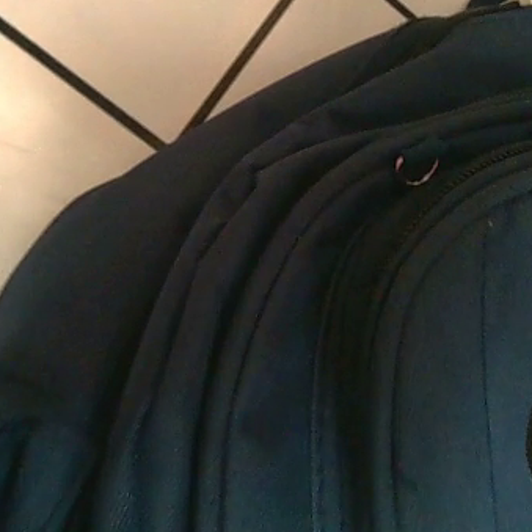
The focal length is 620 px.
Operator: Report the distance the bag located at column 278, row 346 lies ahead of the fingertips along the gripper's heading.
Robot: 4.6 centimetres
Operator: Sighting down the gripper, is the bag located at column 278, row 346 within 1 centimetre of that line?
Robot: No
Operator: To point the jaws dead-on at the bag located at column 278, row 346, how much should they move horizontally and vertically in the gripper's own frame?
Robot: Right by 0.9 centimetres, down by 2.6 centimetres
